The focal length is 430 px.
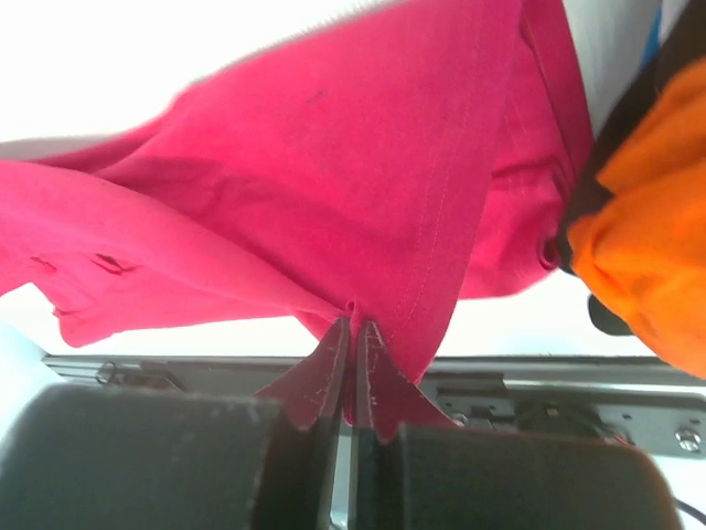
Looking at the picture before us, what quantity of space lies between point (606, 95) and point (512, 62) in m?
0.043

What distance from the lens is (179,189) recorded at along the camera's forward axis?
28.5 centimetres

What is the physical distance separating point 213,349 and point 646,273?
0.432 metres

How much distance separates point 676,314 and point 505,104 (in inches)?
4.67

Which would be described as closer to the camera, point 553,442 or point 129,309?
point 553,442

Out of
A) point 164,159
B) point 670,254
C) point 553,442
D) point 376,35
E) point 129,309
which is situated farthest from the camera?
point 129,309

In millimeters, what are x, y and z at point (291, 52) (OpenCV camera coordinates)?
(-31, -110, 215)

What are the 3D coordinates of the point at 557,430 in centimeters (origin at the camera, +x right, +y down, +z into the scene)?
(15.7, 12.3, 33.0)

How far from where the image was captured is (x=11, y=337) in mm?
607

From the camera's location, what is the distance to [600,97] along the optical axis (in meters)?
0.186

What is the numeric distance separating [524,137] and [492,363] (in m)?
0.199

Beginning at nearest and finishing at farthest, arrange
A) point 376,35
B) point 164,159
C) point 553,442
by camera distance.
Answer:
point 553,442, point 376,35, point 164,159

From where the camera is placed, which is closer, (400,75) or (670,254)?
(670,254)

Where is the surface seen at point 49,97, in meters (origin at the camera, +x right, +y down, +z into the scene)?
(-0.192, -0.109, 0.269)

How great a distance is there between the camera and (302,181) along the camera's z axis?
26.4cm

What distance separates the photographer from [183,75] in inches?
9.05

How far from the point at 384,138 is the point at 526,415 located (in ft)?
0.832

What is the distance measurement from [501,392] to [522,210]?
18.8 cm

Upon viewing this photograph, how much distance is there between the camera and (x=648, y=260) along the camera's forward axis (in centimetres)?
12.3

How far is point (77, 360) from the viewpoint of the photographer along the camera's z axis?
61.8 cm

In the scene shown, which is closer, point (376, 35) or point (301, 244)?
point (376, 35)

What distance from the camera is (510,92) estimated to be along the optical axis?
20.2 centimetres

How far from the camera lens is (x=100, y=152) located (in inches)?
11.23
